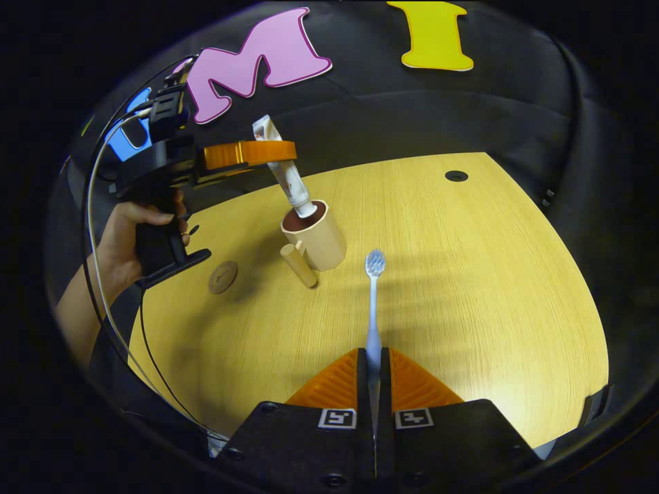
- depth of the coaster at (223,276): 17.8 in
- the cup at (318,240) camera depth: 12.5 in
- larger camera distance the spot at pixel (259,248) or the table at (494,274): the spot at pixel (259,248)
- camera proximity the spot at pixel (466,118) vs the spot at pixel (310,387): the spot at pixel (310,387)
- closer to camera (the spot at pixel (233,356) vs the spot at pixel (186,204)): the spot at pixel (233,356)
- the spot at pixel (441,210) camera range: 14.2 in
- distance the table at (494,274) to the spot at pixel (310,387): 11.2 in
